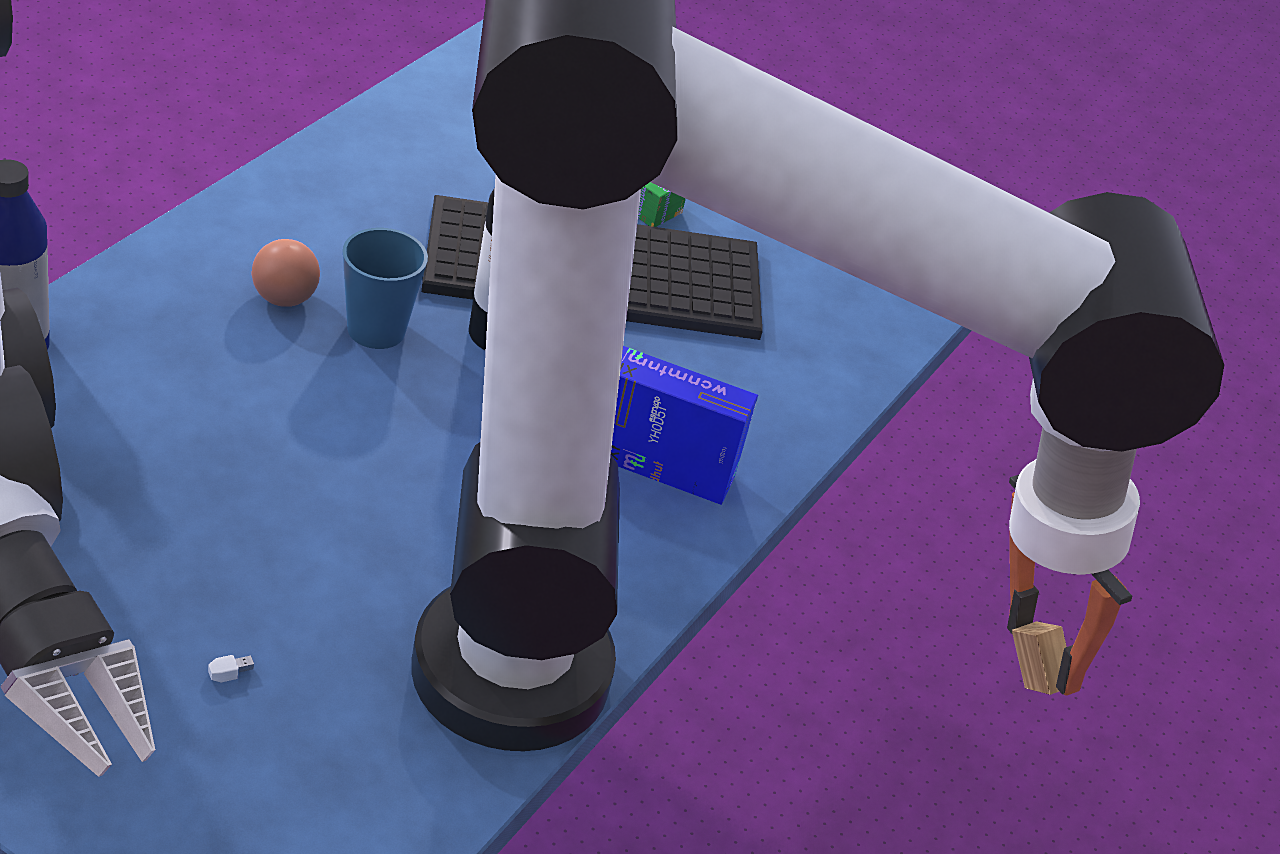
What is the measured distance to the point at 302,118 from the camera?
3028 mm

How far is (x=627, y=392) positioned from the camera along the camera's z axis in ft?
5.218

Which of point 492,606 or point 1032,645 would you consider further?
point 1032,645

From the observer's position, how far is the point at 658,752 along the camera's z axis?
2258 mm

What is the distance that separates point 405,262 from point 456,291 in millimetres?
76

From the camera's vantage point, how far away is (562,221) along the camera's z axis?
3.734 feet

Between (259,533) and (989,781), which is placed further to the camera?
(989,781)

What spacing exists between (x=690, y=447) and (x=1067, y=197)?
179.8 centimetres

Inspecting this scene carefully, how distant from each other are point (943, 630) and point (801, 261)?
742mm

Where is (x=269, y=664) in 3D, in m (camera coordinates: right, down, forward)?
(-0.261, 0.167, 1.429)

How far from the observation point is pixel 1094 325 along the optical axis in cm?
117.6

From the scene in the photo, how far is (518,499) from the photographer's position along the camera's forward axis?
1.288 m

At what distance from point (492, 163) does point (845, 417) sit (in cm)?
70.9

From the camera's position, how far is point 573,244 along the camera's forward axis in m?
1.149

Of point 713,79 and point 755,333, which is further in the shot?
point 755,333

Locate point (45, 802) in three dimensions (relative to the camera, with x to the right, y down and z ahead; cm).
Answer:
(-38.5, 24.3, 131.2)

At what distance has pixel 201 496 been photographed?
1536 millimetres
